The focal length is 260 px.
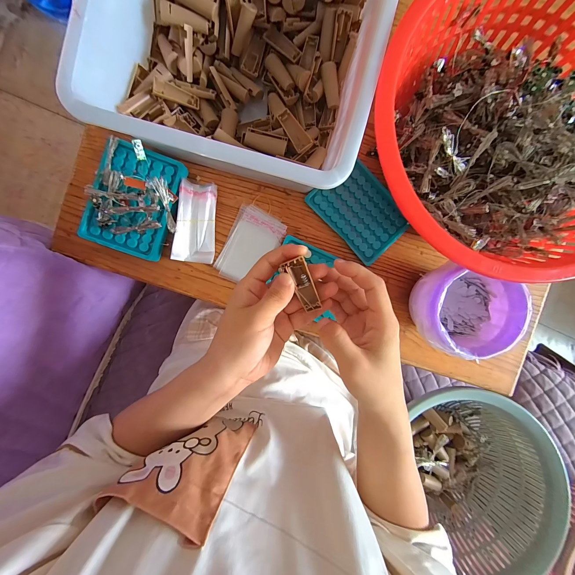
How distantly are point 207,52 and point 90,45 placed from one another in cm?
12.7

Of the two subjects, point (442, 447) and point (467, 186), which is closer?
point (467, 186)

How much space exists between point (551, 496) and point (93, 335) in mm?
726

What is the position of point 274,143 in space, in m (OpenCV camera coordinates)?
(-0.016, -0.173, 0.308)

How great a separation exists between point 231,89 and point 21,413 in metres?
0.490

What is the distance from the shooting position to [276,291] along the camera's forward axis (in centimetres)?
21.0

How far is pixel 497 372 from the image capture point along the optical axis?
38.2 cm

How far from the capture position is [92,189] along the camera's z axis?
307mm

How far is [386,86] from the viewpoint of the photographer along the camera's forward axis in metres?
0.247

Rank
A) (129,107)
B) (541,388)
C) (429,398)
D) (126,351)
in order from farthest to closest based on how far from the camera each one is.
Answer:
1. (541,388)
2. (126,351)
3. (429,398)
4. (129,107)

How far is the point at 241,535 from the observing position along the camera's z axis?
190 millimetres

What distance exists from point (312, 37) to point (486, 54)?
221 mm

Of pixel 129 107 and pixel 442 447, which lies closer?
pixel 129 107

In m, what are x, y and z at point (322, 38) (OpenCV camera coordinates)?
(0.042, -0.300, 0.309)

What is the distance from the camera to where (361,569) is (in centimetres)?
18.7

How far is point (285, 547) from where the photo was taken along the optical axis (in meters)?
0.194

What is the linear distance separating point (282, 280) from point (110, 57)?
0.985 ft

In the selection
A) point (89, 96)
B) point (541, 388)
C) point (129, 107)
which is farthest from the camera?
point (541, 388)

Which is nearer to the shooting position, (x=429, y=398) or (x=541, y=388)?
(x=429, y=398)

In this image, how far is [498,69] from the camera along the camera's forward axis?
29.9cm

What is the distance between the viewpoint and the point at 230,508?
202 millimetres

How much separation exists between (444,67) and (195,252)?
39.8 cm

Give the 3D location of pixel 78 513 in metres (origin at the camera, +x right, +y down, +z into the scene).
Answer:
(-0.150, 0.163, 0.185)
